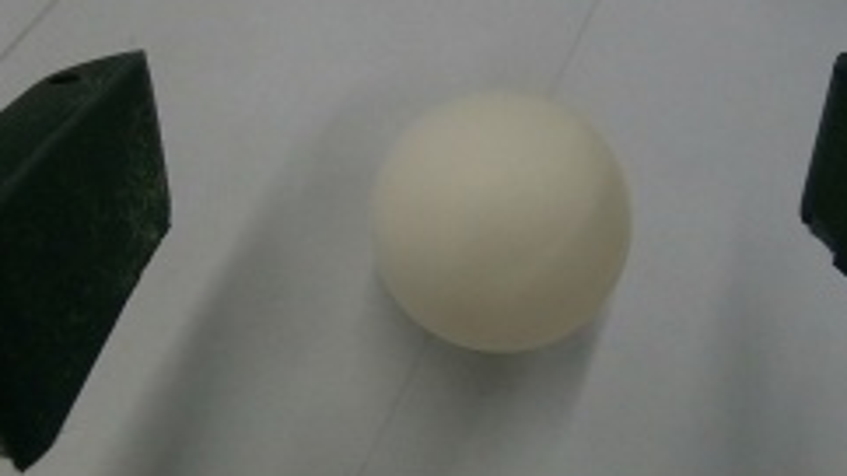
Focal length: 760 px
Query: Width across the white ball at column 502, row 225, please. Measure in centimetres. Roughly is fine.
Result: 4 cm, roughly.
